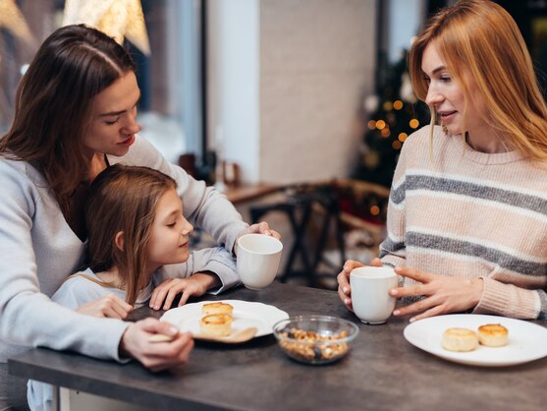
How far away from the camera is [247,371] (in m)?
1.31

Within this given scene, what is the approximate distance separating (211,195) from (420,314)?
72cm

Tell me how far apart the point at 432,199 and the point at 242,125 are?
268 centimetres

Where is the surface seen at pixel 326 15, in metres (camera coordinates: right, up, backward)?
(0.33, 1.17, -4.95)

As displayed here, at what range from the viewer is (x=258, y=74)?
4.40 meters

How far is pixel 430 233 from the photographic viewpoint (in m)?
1.89

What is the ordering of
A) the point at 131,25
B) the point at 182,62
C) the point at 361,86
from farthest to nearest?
the point at 361,86, the point at 182,62, the point at 131,25

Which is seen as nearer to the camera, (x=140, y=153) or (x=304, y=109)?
(x=140, y=153)

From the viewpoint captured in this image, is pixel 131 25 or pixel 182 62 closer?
pixel 131 25

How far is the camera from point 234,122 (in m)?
4.51

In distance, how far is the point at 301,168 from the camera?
4908 mm

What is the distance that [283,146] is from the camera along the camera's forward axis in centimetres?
469

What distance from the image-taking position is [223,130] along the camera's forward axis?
4570mm

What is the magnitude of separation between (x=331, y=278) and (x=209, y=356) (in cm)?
330

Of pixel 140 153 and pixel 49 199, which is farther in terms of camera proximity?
pixel 140 153

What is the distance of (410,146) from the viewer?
202 cm

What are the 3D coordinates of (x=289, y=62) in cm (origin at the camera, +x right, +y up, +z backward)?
(9, 82, -463)

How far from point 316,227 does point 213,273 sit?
2848mm

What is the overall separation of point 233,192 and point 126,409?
2.82 meters

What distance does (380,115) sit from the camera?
5.18 metres

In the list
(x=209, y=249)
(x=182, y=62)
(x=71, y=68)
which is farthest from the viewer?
(x=182, y=62)

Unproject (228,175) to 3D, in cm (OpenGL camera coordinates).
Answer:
(-25, 17, -449)

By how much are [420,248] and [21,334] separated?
94cm
